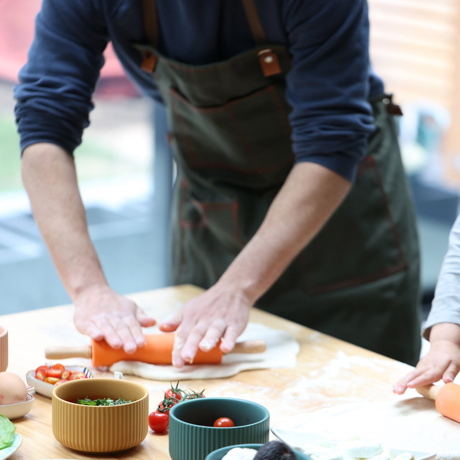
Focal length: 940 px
width of the yellow ribbed bowl located at (100, 418)?
A: 0.13 m
B: 0.24 m
Answer: A
Along its longest axis, how long is the second orange rolling pin located at (146, 353)?
A: 0.36 m
B: 0.51 m
Answer: A
From this vantage point, how far off is the white plate located at (48, 387)?
A: 2.34 m
B: 0.49 m
C: 0.83 m
D: 1.39 m
Answer: D
What's the real length of the dough located at (230, 363), longest dimension?
A: 0.22 m
B: 0.32 m
Answer: B
Need depth of the yellow ribbed bowl located at (100, 418) from the camera.
A: 0.62 m
B: 1.23 m
Answer: B
